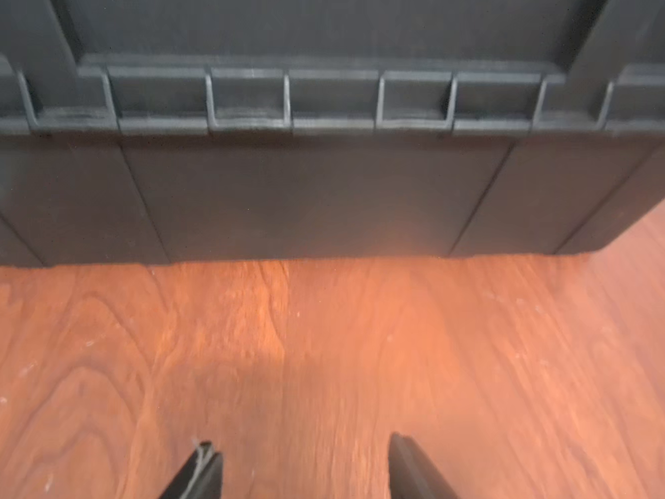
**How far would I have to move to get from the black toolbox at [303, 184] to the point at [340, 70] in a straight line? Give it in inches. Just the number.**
2.0

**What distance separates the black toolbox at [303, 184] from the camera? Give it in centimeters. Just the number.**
15.1

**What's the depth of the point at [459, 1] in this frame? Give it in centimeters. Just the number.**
10.7

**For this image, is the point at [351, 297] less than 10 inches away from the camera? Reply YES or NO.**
YES.

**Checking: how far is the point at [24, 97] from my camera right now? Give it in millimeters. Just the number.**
102

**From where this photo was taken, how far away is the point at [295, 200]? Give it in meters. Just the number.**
0.158

